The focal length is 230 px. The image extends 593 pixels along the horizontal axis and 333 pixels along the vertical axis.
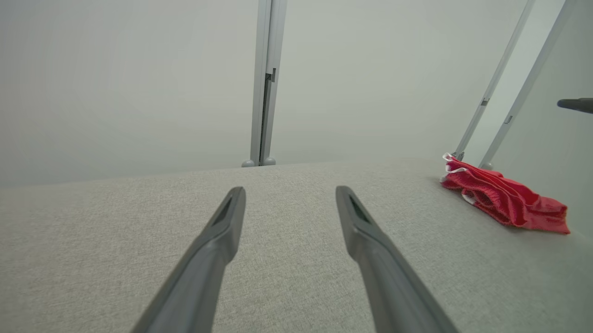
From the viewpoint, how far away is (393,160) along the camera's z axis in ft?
1.73

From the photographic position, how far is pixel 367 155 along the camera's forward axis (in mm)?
892

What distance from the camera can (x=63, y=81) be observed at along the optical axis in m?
0.42

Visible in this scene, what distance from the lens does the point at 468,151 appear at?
109.9 centimetres

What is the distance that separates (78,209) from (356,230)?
310 mm

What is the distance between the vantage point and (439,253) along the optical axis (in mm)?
254

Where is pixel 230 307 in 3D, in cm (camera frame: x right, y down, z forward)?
(-5.1, 9.8, 17.0)

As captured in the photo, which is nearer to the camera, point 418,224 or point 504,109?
point 418,224

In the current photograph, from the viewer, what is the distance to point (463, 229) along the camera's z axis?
300 mm

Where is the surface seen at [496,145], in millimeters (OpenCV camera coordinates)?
(880, -145, 978)

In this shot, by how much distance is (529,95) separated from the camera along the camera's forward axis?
0.85m

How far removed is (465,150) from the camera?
111.0cm

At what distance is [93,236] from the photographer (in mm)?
210

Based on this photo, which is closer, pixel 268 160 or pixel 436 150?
pixel 268 160

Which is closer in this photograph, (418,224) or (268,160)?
(418,224)

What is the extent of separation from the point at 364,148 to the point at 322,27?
1.457 ft

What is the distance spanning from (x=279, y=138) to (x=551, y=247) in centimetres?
62.4

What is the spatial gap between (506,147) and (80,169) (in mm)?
1471

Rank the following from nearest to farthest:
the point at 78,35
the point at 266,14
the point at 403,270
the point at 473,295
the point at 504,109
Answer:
the point at 403,270
the point at 473,295
the point at 78,35
the point at 266,14
the point at 504,109

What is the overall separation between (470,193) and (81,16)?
0.76 m

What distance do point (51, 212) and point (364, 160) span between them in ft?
1.64

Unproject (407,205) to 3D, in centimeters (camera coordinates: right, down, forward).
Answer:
(16.2, 4.0, 33.5)

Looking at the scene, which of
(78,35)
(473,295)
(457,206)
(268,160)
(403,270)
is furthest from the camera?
(268,160)
